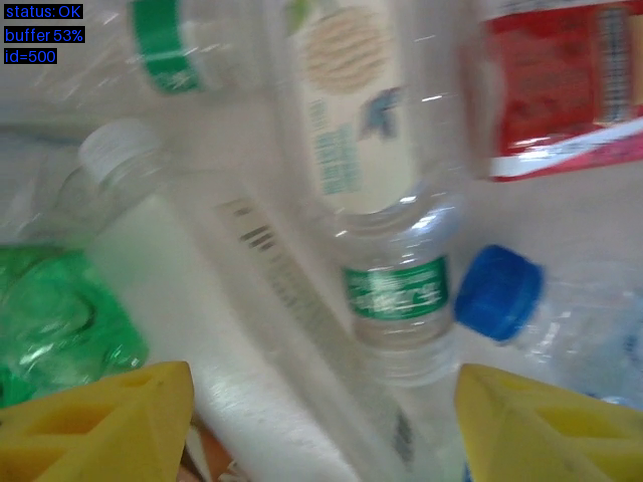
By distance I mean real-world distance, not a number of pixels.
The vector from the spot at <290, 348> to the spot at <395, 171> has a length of 7.4 cm.
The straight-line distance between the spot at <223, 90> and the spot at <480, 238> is 13.1 cm.
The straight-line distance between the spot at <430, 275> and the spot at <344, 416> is 6.0 cm.
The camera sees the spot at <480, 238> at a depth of 16.6 cm.
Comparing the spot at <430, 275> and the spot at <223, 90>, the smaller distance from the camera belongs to the spot at <430, 275>.
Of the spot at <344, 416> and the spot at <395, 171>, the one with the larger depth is the spot at <344, 416>.
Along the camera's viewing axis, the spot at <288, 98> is 11.8 cm out.
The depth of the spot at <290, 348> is 14.3 cm.
